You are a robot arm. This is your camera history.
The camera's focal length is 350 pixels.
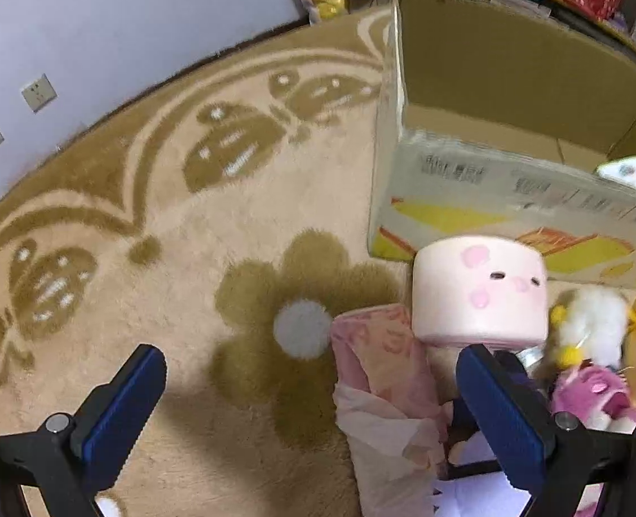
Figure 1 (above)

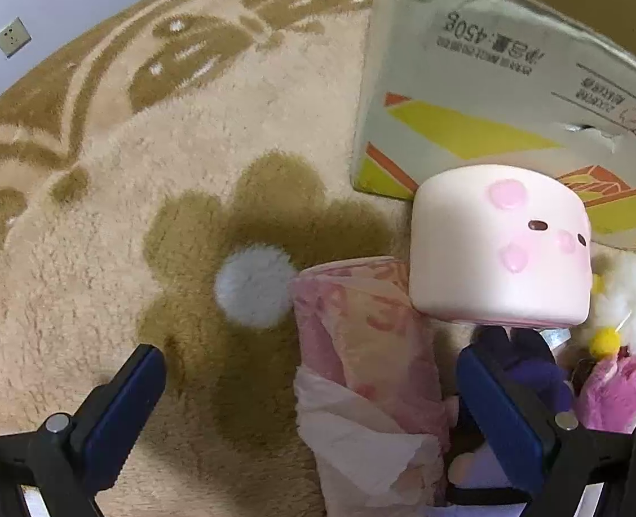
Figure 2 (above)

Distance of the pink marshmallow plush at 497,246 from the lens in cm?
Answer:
9.8 centimetres
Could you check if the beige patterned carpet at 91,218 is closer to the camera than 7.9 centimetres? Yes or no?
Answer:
No
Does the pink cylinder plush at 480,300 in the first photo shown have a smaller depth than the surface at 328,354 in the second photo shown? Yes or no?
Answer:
No
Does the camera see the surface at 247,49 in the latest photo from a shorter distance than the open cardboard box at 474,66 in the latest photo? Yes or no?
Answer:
No
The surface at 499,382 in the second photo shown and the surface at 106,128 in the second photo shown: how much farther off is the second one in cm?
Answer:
9.1 centimetres
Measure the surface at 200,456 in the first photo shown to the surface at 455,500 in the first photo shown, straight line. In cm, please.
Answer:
13.2 centimetres
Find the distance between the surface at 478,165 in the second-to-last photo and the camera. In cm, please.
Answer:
11.8 centimetres
